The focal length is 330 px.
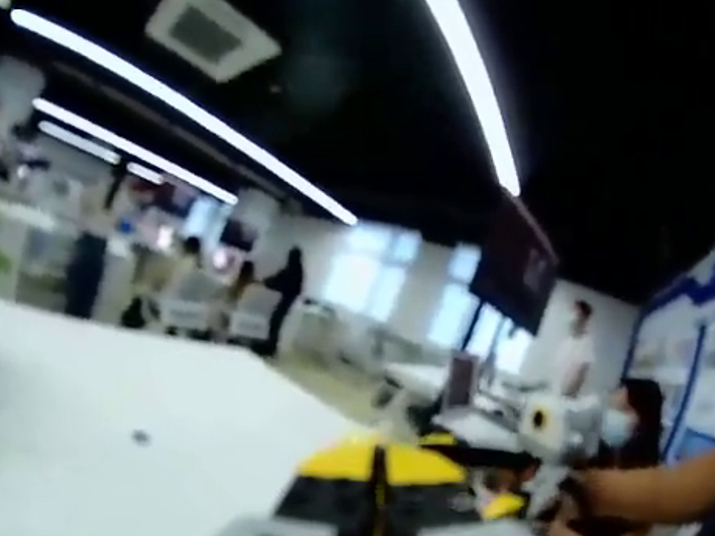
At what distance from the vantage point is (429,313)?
14.438ft

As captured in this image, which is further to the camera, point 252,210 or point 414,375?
point 252,210

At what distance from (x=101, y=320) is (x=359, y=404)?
8.971ft

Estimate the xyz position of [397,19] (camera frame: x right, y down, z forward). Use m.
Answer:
(0.221, -1.633, 1.658)

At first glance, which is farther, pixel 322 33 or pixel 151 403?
pixel 322 33

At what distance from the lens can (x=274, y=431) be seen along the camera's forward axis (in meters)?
0.704

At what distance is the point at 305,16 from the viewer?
177.3 centimetres

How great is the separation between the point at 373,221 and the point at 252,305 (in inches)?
114.19

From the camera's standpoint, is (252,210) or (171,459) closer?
(171,459)

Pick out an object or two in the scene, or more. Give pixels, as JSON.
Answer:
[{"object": "white table", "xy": [52, 490]}]

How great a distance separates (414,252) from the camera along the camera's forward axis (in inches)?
191.24

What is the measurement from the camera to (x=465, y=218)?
450.9 centimetres

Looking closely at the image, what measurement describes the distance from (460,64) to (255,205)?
5.145 m

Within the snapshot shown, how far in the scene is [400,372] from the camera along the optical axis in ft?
7.307

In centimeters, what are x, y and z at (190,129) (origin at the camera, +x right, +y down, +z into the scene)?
(-263.4, -219.0, 429.5)

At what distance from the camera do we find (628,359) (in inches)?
110.46

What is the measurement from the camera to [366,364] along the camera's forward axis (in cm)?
437.4

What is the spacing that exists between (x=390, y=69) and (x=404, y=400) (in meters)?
2.472
